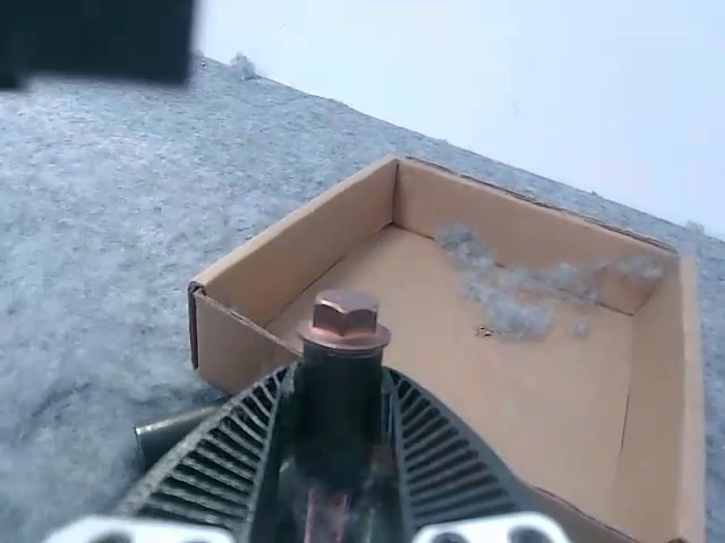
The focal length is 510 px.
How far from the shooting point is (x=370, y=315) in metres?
0.12

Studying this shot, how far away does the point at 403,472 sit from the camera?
0.09 meters

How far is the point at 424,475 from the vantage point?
0.283 feet

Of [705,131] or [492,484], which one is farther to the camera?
[705,131]

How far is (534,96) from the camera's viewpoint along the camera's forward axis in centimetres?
39.2

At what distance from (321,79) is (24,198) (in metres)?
0.28

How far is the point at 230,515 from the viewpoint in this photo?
0.08 m

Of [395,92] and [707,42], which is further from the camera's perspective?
[395,92]

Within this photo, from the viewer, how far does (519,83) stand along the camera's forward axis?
1.285 ft

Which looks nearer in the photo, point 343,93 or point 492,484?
point 492,484

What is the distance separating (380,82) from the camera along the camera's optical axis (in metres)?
0.45

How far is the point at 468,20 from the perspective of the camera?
387 millimetres

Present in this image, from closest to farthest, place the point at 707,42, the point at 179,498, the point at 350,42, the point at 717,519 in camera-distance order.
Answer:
1. the point at 179,498
2. the point at 717,519
3. the point at 707,42
4. the point at 350,42

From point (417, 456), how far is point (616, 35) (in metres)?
0.35

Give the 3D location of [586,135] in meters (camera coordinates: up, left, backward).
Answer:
(0.100, -0.172, -0.388)

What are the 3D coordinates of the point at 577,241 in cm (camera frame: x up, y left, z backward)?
(1.4, -11.5, -27.0)

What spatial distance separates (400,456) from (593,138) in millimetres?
365

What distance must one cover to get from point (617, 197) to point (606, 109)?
2.74 inches

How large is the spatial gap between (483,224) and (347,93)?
243 millimetres

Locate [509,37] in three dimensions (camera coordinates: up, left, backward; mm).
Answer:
(169, -112, -379)

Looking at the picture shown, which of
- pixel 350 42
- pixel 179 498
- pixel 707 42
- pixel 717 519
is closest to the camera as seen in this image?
pixel 179 498

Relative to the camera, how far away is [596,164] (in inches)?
15.53

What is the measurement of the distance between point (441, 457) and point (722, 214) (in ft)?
1.24
